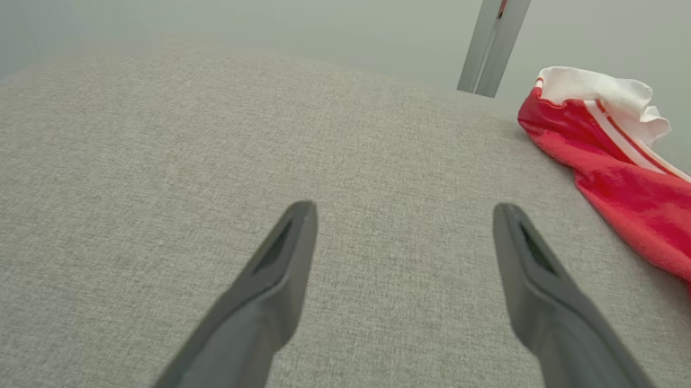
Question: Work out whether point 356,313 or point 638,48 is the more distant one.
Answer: point 638,48

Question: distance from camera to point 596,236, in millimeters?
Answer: 274

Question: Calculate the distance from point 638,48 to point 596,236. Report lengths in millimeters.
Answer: 623

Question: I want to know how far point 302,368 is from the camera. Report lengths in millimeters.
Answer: 191

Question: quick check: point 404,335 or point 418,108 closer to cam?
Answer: point 404,335

